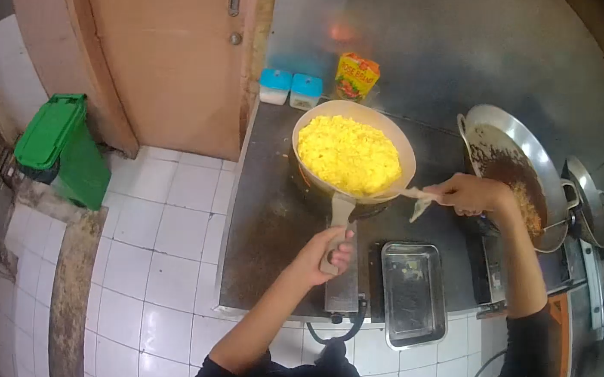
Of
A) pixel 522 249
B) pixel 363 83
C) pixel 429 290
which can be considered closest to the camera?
pixel 522 249

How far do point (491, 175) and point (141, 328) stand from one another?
1764mm

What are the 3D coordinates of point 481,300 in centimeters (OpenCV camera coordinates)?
(63.3, 41.0, 72.1)

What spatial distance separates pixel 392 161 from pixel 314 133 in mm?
220

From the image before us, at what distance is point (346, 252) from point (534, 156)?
858 mm

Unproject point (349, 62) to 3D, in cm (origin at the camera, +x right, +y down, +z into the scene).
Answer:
(15.0, -40.7, 77.0)

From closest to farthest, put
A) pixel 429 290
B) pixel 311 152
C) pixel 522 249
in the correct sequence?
pixel 522 249 → pixel 311 152 → pixel 429 290

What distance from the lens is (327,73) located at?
0.866 metres

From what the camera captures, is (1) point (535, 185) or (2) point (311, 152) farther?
(1) point (535, 185)

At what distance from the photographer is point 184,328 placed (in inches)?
46.73

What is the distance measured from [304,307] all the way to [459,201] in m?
0.464

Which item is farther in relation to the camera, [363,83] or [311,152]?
[363,83]

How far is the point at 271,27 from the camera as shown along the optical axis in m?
0.735

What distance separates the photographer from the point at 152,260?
4.353 feet

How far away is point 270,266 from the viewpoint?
0.652m

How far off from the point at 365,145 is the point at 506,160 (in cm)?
53.7

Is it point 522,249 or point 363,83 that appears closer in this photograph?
point 522,249

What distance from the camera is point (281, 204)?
0.737m

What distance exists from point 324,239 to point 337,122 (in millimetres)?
364

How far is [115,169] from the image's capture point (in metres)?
1.503

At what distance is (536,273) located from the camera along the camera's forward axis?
9.29 inches

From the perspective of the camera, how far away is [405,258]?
738 mm

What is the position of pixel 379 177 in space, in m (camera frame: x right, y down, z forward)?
(0.196, -0.027, 0.648)
